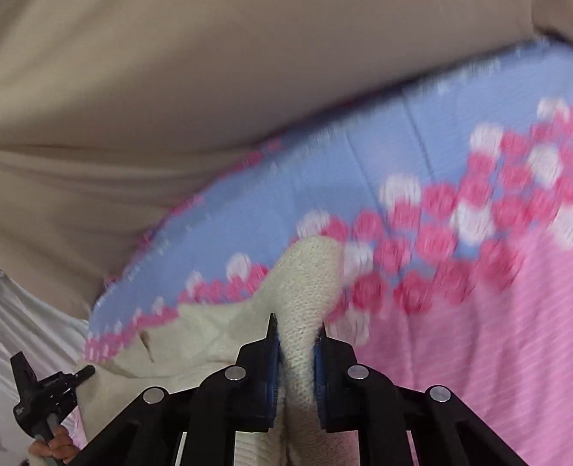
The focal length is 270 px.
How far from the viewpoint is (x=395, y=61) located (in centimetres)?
24.7

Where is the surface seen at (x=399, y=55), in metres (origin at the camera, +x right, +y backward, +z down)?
(0.124, -0.237, -0.207)

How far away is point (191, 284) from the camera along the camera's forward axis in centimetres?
35.9

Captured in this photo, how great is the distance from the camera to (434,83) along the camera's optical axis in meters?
0.251

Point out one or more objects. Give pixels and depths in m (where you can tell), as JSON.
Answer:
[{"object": "beige fabric wall", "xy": [145, 94], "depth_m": 0.258}, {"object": "pink flowered bedsheet", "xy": [531, 310]}]

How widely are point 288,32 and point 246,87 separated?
9.1cm

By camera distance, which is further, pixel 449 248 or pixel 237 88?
pixel 237 88

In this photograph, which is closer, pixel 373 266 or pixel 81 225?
pixel 373 266

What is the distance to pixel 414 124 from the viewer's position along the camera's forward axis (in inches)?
9.46

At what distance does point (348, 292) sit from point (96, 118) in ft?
1.249

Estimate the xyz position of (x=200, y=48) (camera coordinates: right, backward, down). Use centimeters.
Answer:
(-8.8, -21.6, -19.1)

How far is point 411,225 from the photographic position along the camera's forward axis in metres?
0.200

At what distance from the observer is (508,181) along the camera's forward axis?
157 mm

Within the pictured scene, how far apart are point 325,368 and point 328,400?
1.4 cm

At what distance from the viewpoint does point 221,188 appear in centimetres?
46.6

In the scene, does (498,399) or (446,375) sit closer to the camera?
(498,399)

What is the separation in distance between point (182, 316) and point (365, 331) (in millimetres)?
242

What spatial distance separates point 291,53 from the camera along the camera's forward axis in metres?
0.239
